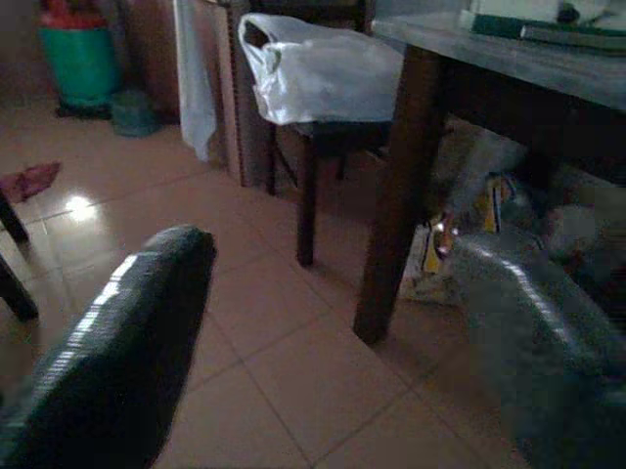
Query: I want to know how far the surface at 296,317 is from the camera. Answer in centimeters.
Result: 100.9 cm
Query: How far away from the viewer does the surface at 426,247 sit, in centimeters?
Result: 108.1 cm
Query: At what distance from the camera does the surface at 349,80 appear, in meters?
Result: 0.909 m
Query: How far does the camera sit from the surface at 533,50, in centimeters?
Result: 46.2 cm
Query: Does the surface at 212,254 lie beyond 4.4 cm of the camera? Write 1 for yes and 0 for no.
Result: 1
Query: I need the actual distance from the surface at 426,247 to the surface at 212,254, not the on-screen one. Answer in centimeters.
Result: 103.4 cm
